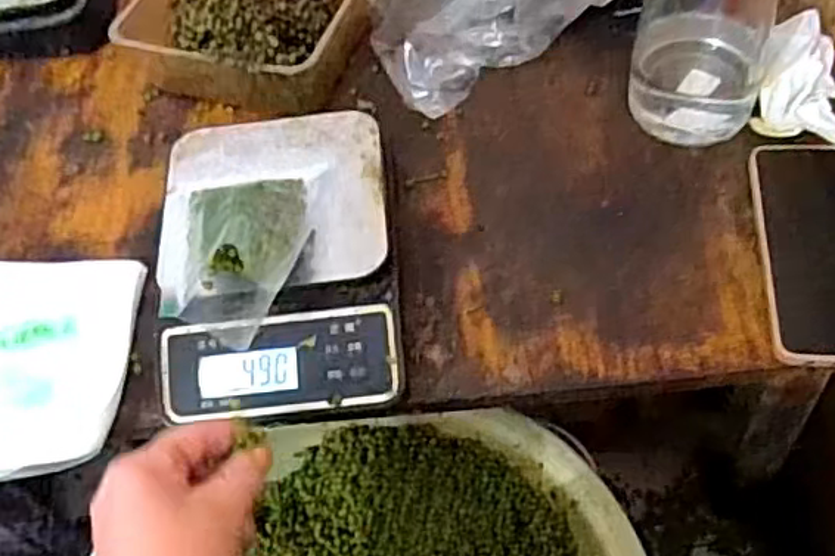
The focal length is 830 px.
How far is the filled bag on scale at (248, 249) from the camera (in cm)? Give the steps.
Opposite edges: (247, 181), (247, 348)
Real size ≈ 10.1 cm
Size in the image = 348 - 181 = 167 px
Distance = focal length * real size / size in the image = 830 * 10.1 / 167 = 50.2 cm
